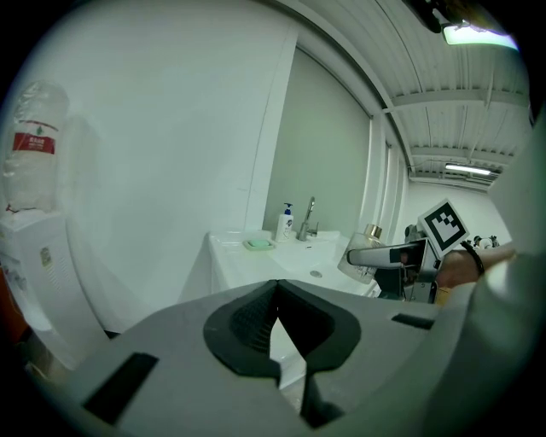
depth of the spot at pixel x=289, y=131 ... 78.5 centimeters
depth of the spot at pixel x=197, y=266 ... 53.7 centimeters
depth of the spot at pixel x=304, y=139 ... 86.4 centimeters
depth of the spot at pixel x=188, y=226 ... 49.5 centimeters
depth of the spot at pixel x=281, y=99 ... 57.2 centimeters
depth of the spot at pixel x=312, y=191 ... 100.2 centimeters
